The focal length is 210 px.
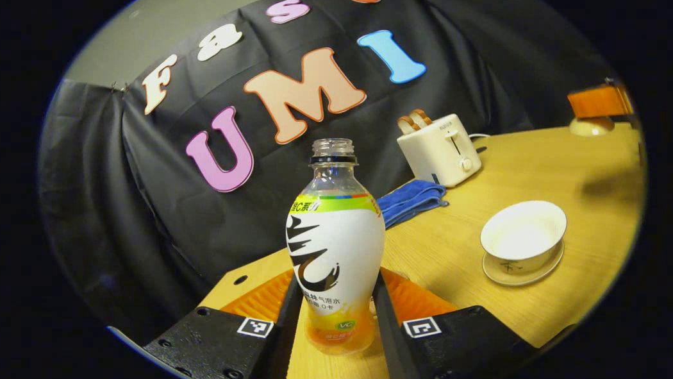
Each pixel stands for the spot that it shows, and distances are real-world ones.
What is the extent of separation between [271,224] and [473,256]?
595mm

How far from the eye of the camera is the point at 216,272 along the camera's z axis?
637 mm

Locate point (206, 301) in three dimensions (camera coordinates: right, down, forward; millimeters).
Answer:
(-363, 361, 408)

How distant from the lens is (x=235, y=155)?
611 millimetres

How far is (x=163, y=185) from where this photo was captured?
1.903 ft

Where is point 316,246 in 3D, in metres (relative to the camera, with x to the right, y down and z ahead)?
(-0.010, 0.033, 0.101)

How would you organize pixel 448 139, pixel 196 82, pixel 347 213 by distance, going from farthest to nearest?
pixel 196 82, pixel 448 139, pixel 347 213

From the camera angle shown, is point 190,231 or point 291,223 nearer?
point 291,223

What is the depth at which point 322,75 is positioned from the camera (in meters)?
0.583

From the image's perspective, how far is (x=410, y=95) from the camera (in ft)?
2.079

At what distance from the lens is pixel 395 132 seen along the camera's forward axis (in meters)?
0.628

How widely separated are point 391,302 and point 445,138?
0.387m

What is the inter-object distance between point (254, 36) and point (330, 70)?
0.381 meters

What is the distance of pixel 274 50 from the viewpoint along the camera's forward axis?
553 mm

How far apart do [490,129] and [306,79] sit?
73.6cm

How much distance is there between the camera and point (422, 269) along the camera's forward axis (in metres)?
0.223

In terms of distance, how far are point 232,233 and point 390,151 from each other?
24.49 inches

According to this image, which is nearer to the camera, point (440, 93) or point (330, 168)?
point (330, 168)

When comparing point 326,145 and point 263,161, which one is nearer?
point 326,145

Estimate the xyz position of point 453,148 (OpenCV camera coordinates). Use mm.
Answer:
(246, -96, 372)

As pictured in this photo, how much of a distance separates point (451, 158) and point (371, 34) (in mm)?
649

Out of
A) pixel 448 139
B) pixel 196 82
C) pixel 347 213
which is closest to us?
pixel 347 213

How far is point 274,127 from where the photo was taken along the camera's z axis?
600 mm
